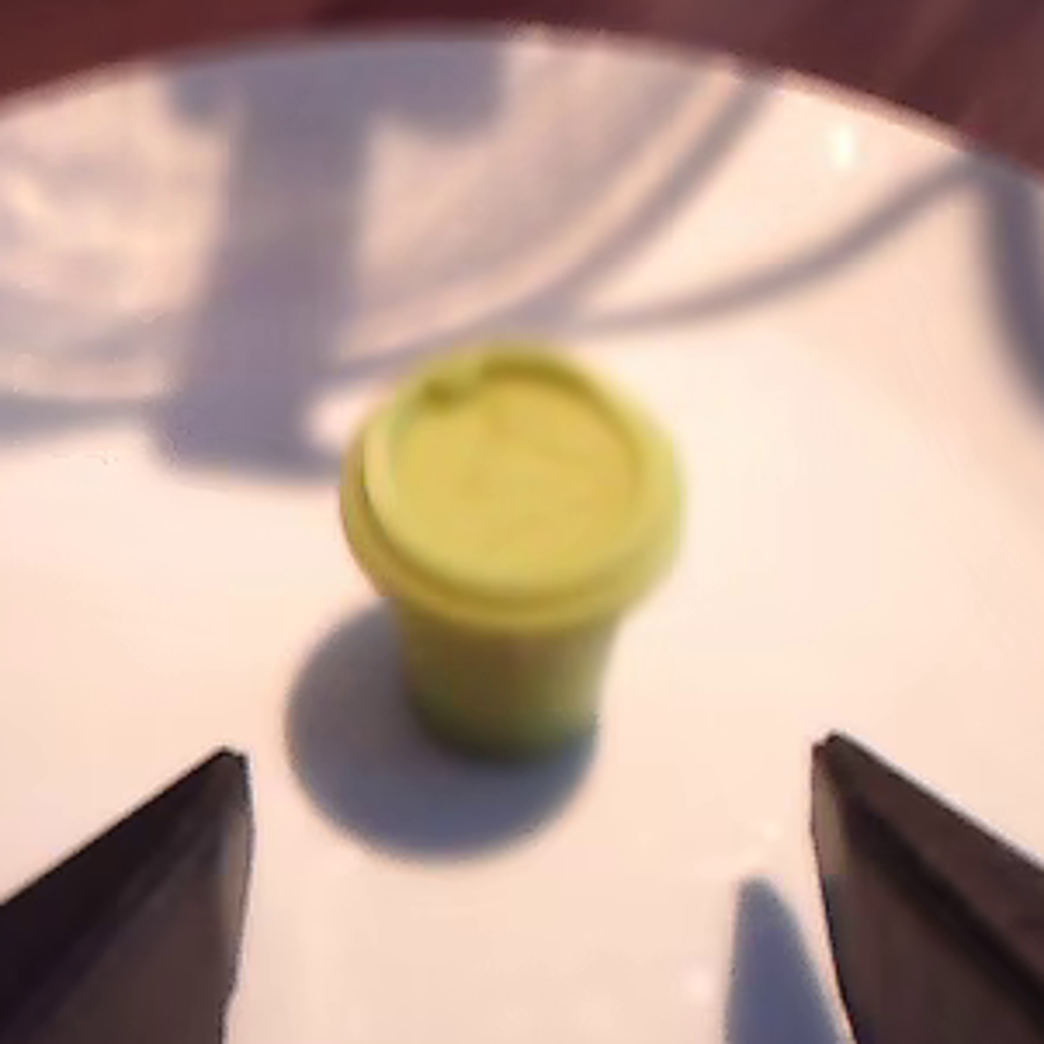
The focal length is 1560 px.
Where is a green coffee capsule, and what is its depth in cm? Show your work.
Pixel: (515, 542)
Edges: (346, 469), (632, 609)
Apparent size = sqrt((632 - 346)^2 + (609 - 469)^2) = 318 px
Actual size ≈ 2.8 cm
Depth = focal length * actual size / apparent size = 1560 * 2.8 / 318 = 13.7 cm
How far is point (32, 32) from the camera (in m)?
0.242
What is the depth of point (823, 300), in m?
0.193
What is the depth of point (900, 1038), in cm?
11.0
